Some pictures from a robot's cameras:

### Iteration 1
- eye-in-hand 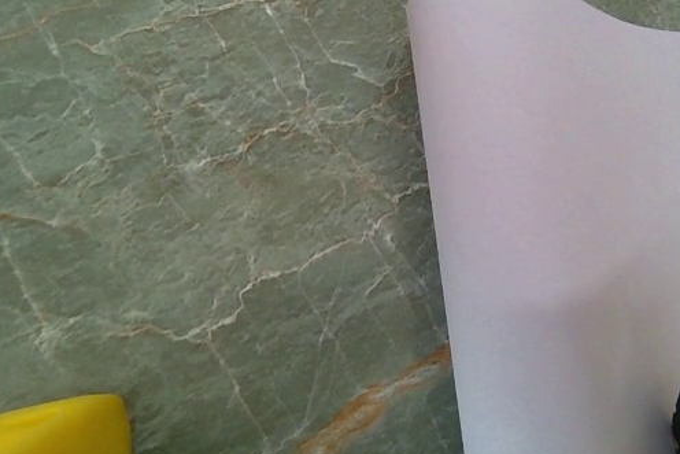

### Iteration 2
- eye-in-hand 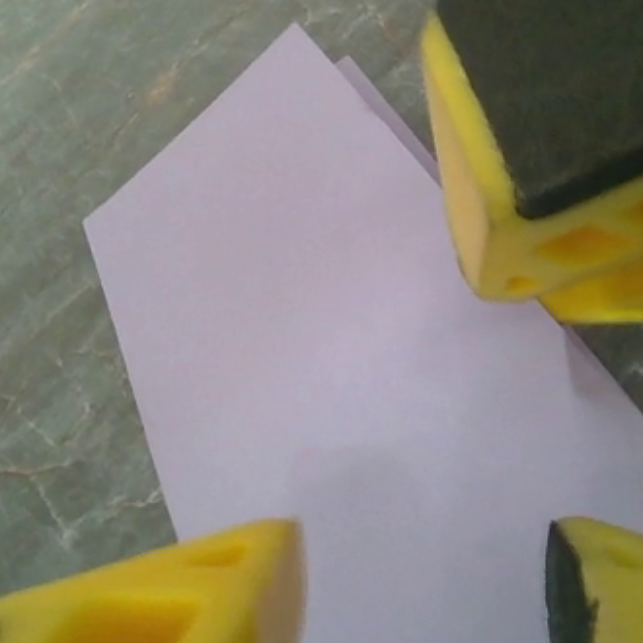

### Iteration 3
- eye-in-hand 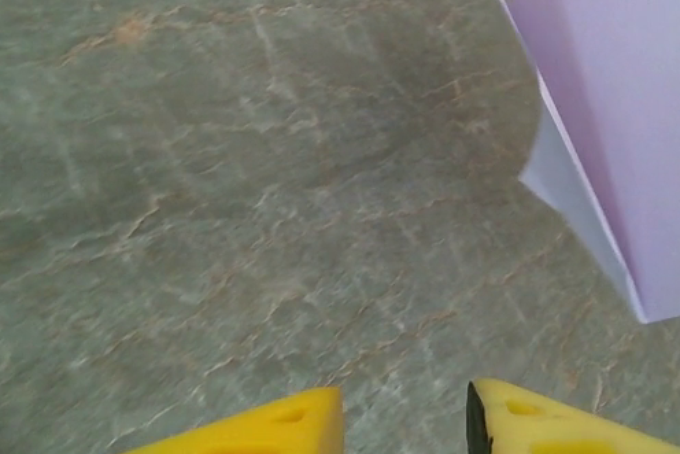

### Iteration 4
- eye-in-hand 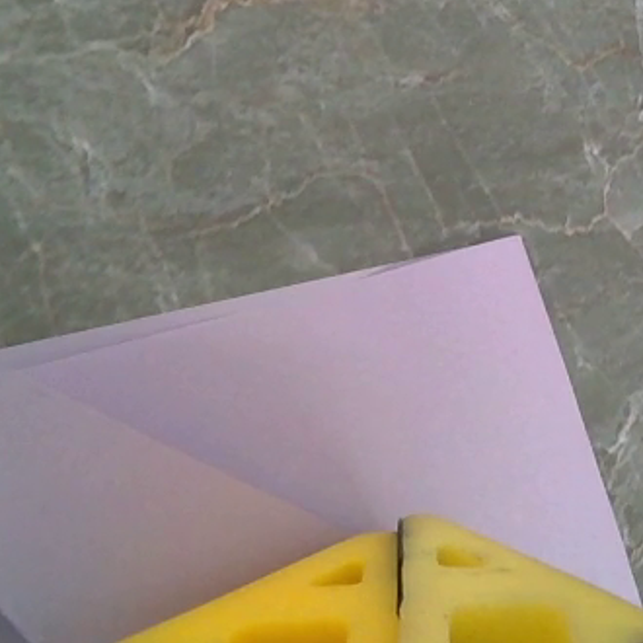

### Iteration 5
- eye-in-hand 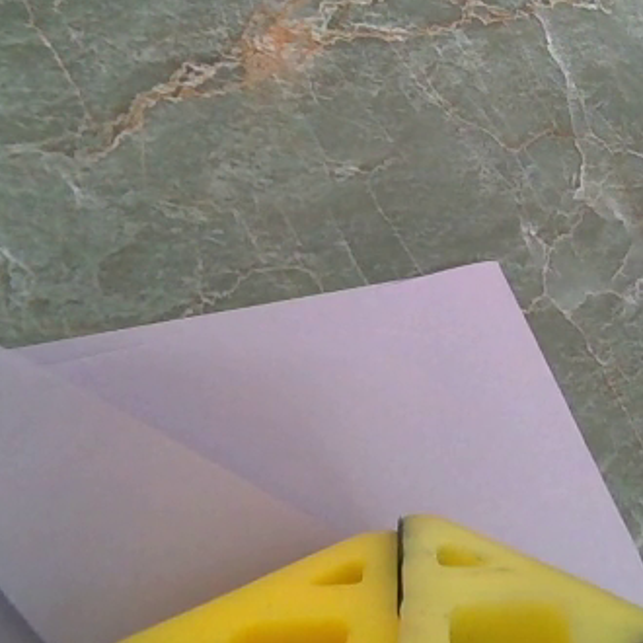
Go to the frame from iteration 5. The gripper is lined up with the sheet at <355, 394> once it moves 0.8 cm left and 1.4 cm up.
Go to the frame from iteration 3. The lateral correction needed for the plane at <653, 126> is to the right.
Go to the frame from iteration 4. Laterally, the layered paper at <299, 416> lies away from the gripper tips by 1.4 cm left.
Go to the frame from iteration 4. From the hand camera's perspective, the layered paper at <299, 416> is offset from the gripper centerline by 1.5 cm up.
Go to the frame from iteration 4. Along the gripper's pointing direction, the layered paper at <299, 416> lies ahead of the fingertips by 0.9 cm.
